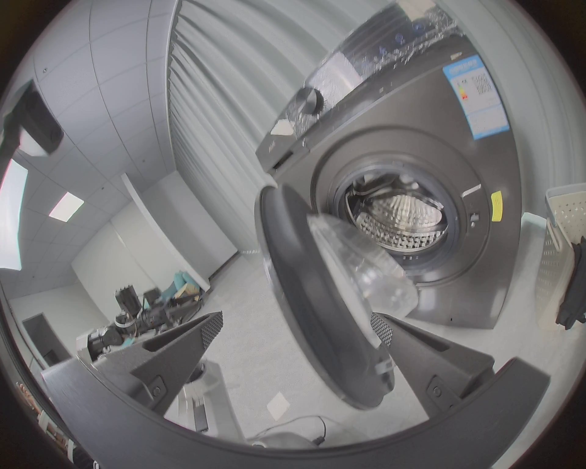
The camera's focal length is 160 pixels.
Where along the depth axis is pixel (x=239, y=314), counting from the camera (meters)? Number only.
1.447
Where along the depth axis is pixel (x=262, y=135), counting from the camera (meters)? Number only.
1.060
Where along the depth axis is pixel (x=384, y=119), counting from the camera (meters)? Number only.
0.205
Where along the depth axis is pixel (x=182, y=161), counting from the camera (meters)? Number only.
2.583
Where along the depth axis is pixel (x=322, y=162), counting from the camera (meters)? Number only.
0.360
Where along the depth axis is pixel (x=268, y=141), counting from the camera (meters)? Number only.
0.418
